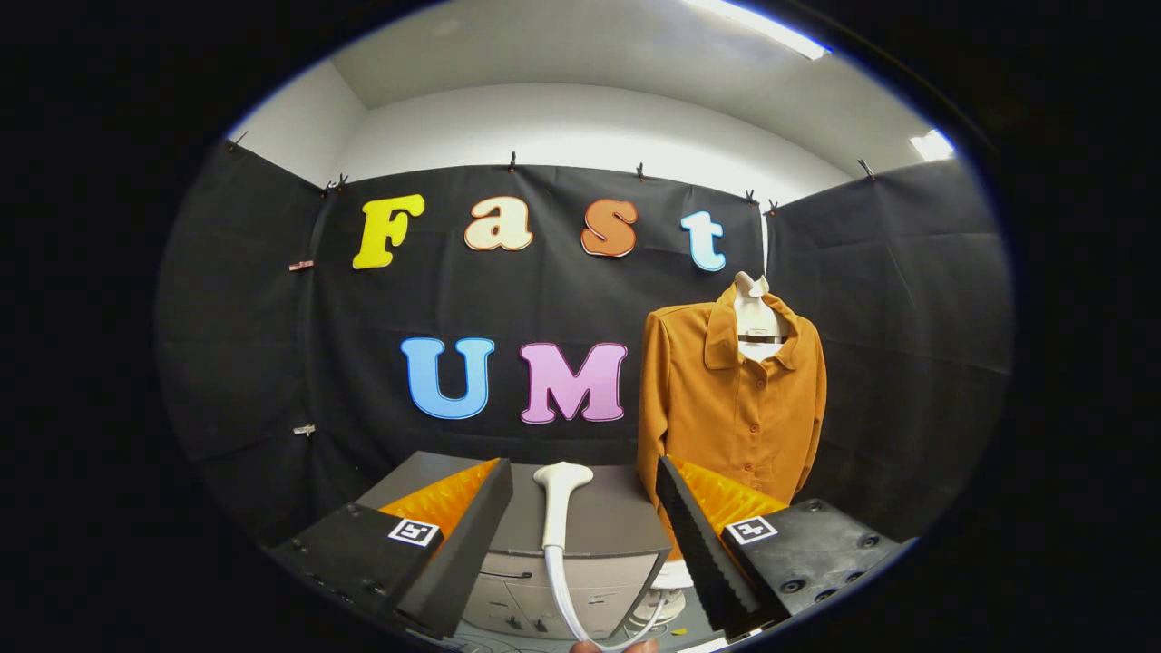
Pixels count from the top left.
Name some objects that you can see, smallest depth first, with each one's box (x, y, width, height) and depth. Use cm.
1. orange button-up shirt: [638, 285, 188, 275], 46.6 cm
2. white garment steamer: [533, 462, 133, 191], 49.2 cm
3. white garment steamer head: [533, 462, 60, 88], 49.2 cm
4. yellow letter F: [353, 194, 72, 75], 79.7 cm
5. blue letter U: [401, 337, 93, 82], 85.7 cm
6. pink letter M: [521, 343, 107, 81], 99.3 cm

